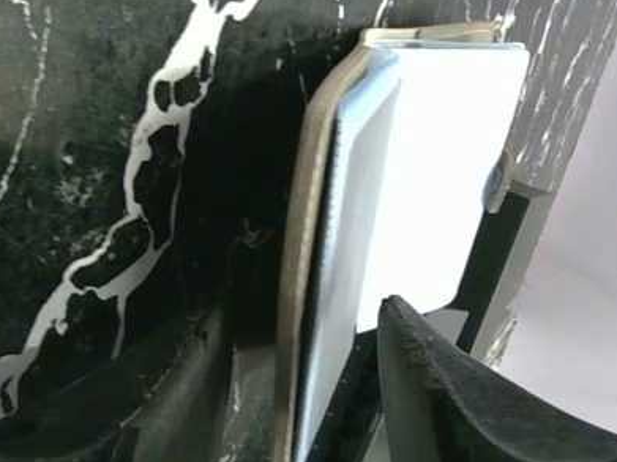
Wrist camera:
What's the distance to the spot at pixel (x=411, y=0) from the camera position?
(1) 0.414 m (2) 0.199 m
2
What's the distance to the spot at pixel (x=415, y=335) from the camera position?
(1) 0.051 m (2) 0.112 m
2
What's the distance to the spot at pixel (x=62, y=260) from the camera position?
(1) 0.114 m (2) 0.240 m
1
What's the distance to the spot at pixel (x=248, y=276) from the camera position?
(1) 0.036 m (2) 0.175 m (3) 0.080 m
2
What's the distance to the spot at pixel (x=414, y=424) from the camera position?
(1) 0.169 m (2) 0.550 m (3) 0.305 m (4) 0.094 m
4
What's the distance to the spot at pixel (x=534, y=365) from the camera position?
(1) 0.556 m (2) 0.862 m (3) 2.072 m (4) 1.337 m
2
